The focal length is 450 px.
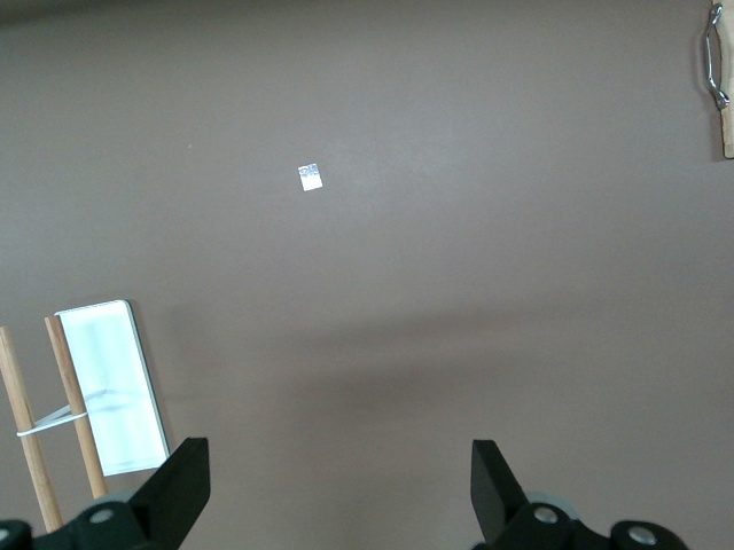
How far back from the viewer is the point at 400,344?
1.911ft

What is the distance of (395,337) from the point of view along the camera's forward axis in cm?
58.2

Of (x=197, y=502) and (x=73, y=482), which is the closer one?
(x=197, y=502)

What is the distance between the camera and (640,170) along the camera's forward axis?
0.540m

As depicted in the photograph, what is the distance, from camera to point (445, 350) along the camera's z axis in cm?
58.0

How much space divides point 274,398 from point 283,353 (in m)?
0.064

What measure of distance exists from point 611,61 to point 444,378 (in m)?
0.441

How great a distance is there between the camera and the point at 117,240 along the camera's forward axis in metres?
0.586

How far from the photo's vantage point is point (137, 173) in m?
0.574

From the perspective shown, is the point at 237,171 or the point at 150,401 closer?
the point at 237,171

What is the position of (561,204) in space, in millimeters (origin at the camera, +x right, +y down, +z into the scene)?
(237, -94, 551)

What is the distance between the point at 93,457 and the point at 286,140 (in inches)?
17.47

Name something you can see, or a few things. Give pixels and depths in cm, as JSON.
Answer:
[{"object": "small white tag", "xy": [311, 175], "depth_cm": 56.2}]

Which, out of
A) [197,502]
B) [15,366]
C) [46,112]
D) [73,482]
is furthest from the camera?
[73,482]

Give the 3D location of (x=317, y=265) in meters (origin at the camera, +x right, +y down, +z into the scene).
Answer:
(-0.069, -0.019, 0.576)

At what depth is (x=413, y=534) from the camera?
614 millimetres

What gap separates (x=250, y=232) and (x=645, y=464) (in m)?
0.604

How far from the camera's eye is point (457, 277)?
22.37 inches
